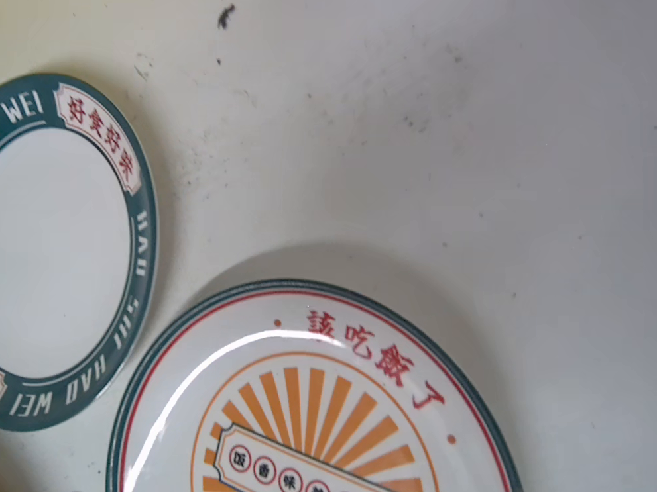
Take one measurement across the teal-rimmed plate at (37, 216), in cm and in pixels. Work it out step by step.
Actual size ≈ 18.1 cm
Edges: (25, 430), (43, 73)
Apparent size = √((43 − 25)² + (430 − 73)²) = 357 px
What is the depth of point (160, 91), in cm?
23.7
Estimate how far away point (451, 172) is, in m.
0.184
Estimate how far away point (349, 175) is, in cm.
19.9
